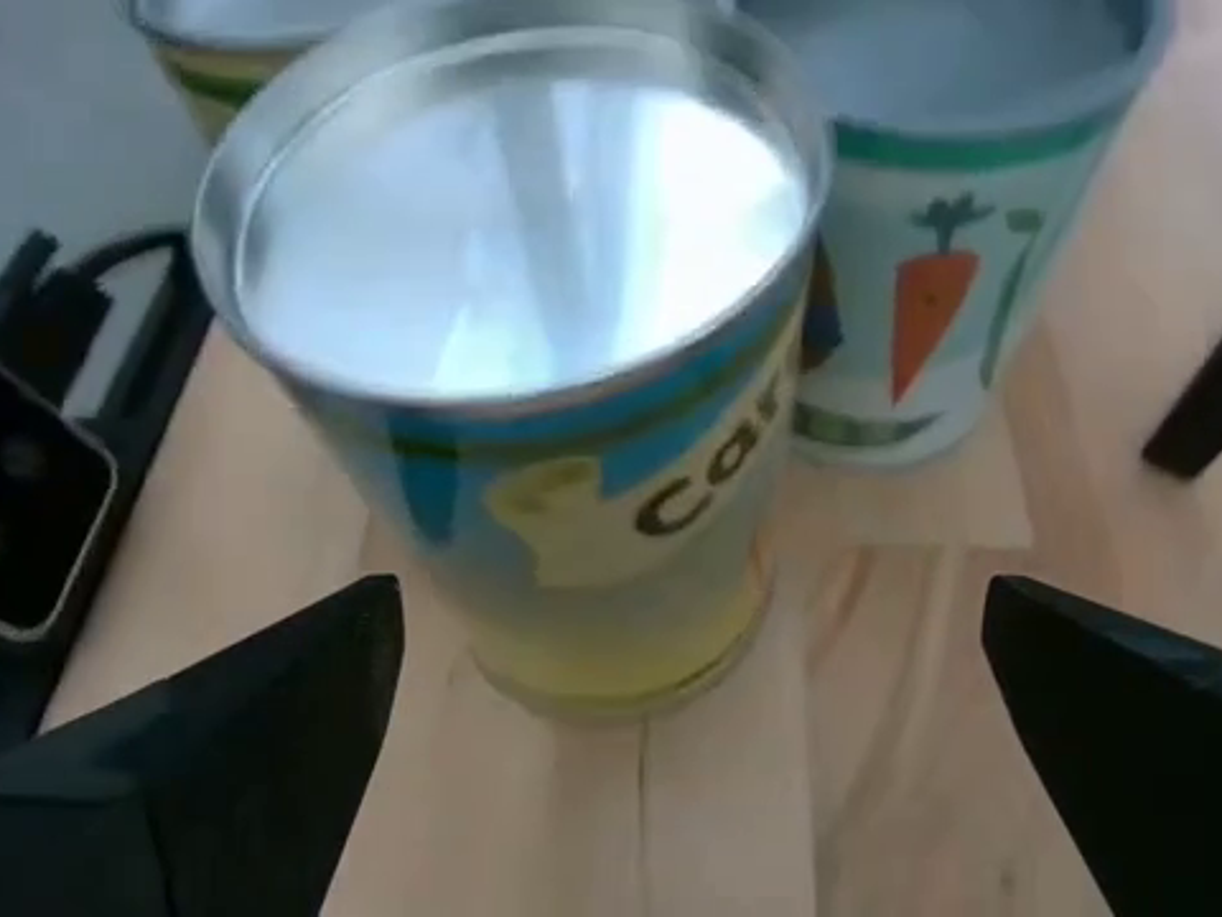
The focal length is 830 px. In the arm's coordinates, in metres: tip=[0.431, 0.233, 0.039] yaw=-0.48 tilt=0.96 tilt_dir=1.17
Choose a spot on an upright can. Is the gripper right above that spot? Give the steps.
Upright can: at (520, 332)
Where the gripper would land: (707, 603)
Error right in the image ≈ -0.016 m
Error up in the image ≈ 0.010 m
Image right, in the arm's axes = (cos(yaw), sin(yaw)) = (cos(-0.48), sin(-0.48)) = (0.887, -0.462)
Image up, in the arm's axes = (-sin(yaw), cos(yaw)) = (0.462, 0.887)
Move = error right × image right + error up × image up = -0.016 × (0.887, -0.462) + 0.010 × (0.462, 0.887) = (-0.010, 0.016) m
New position = tip + move = (0.431, 0.233) + (-0.010, 0.016) = (0.421, 0.249) m
Length of the move = √((-0.010)² + 0.016²) = 0.019 m
Lined up (within 0.02 m)? 0.019 < 0.02, so yes
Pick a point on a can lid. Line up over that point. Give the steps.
Can lid: at (520, 217)
Where the gripper would land: (707, 603)
Error right in the image ≈ -0.017 m
Error up in the image ≈ 0.027 m
Image right, in the arm's axes = (cos(yaw), sin(yaw)) = (cos(-0.48), sin(-0.48)) = (0.887, -0.462)
Image up, in the arm's axes = (-sin(yaw), cos(yaw)) = (0.462, 0.887)
Move = error right × image right + error up × image up = -0.017 × (0.887, -0.462) + 0.027 × (0.462, 0.887) = (-0.003, 0.032) m
New position = tip + move = (0.431, 0.233) + (-0.003, 0.032) = (0.428, 0.265) m
Length of the move = √((-0.003)² + 0.032²) = 0.032 m
Already lined up (within 0.02 m)? 0.032 ≥ 0.02, so no
